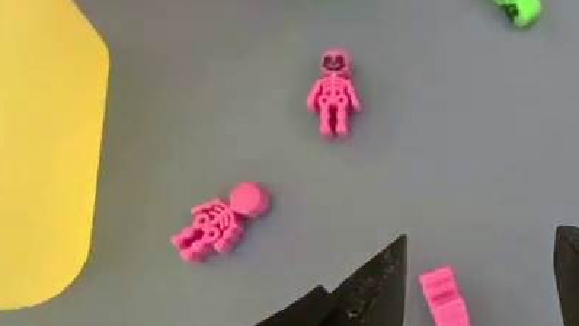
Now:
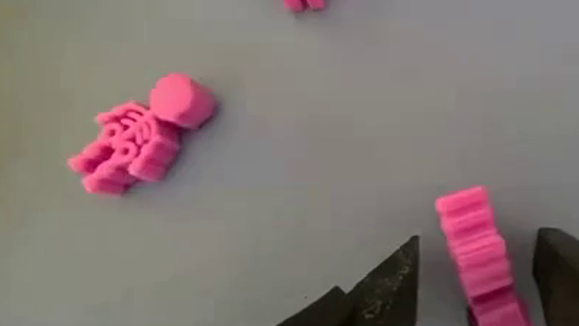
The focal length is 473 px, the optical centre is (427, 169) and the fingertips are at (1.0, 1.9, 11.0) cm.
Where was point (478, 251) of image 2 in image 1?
[448, 308]
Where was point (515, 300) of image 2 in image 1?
out of view
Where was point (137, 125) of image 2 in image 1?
[220, 216]
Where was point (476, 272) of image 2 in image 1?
[447, 323]
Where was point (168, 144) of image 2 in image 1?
[239, 229]
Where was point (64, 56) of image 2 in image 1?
[165, 163]
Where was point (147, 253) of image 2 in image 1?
[218, 305]
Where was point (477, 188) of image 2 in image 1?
[446, 268]
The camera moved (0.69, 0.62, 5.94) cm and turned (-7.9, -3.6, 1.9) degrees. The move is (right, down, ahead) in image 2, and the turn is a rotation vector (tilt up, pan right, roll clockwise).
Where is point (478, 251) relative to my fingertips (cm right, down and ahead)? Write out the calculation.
Same point in image 1: (448, 308)
Lens distortion: small
Corrected for the turn = (448, 308) rotated by (7.9, 3.6, -1.9) degrees = (480, 239)
Disparity in y = 239 - 251 = -12 px
Pixels from centre = 239 - 169 = 70 px
Depth = (focal length * move down - pixels from centre * move ahead) / disparity = (473 * 0.62 - 70 * 5.94) / (-12) = (293.26 - 415.8) / (-12) = -122.54 / (-12) = 10.2 cm
Right of the camera = (x - centre x) * depth / focal length = (478 - 427) * 10.2 / 473 = 1.1 cm
Down from the camera = (y - centre y) * depth / focal length = (251 - 169) * 10.2 / 473 = 1.8 cm
From the fingertips = (right, down, depth) - fingertips = (1.1, 1.8, 10.2) - (1.0, 1.9, 11.0) = (0.1, -0.1, -0.8) cm
Between the fingers? yes
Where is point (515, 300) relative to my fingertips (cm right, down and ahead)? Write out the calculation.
Same point in image 1: out of view, so can't triangulate
Estimated depth: about 9.7 cm
Right of the camera = (x - centre x) * depth / focal length = (515 - 427) * 9.7 / 473 = 1.8 cm
Down from the camera = (y - centre y) * depth / focal length = (300 - 169) * 9.7 / 473 = 2.7 cm
From the fingertips = (right, down, depth) - fingertips = (1.8, 2.7, 9.7) - (1.0, 1.9, 11.0) = (0.8, 0.8, -1.3) cm
Between the fingers? yes
